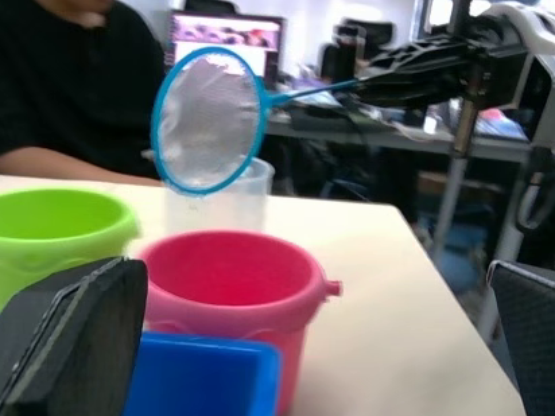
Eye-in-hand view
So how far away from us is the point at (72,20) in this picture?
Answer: Around 0.971 m.
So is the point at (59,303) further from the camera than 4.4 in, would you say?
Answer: Nope.
